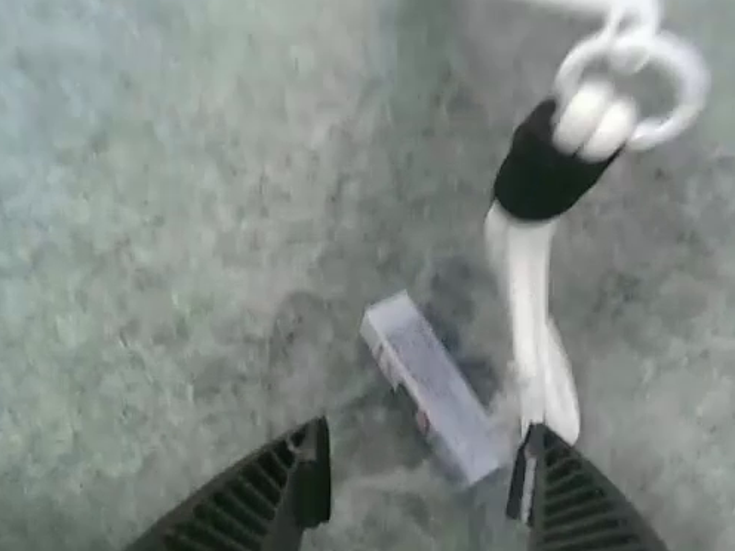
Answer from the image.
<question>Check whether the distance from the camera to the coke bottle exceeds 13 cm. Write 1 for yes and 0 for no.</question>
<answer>coke bottle not visible</answer>
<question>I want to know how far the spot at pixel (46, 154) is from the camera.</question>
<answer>22.8 cm</answer>
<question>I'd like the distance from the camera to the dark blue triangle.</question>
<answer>no dark blue triangle in view</answer>
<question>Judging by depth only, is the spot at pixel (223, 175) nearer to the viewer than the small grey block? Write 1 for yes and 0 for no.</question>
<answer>0</answer>
